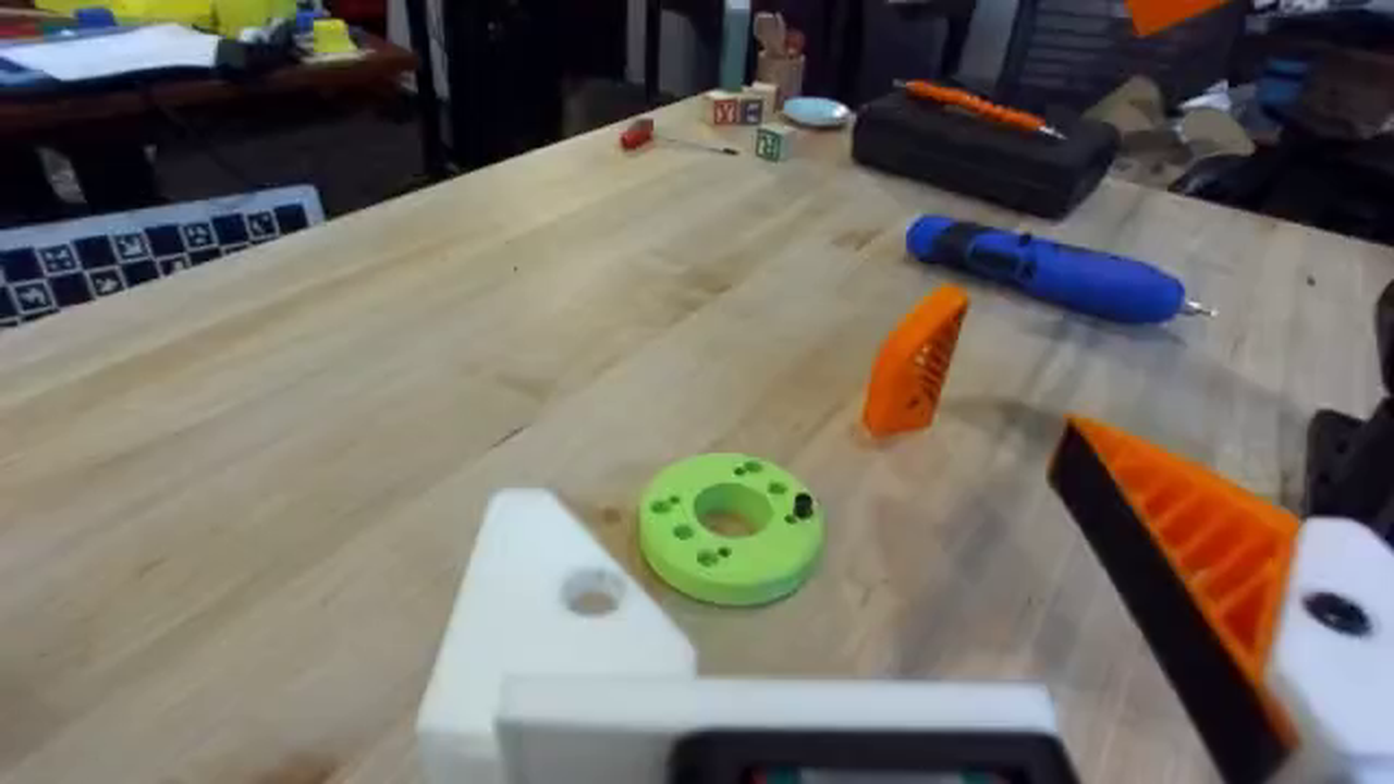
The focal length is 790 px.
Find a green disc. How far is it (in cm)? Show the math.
Pixel: (732, 569)
Edge pixels: (641, 529), (822, 529)
Size in the image = 822 - 641 = 181 px
True size: about 8.6 cm
Distance from the camera = focal length * true size / size in the image = 790 * 8.6 / 181 = 37.5 cm
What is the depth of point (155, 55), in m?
1.240
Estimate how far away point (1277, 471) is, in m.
0.473
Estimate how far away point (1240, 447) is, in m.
0.491
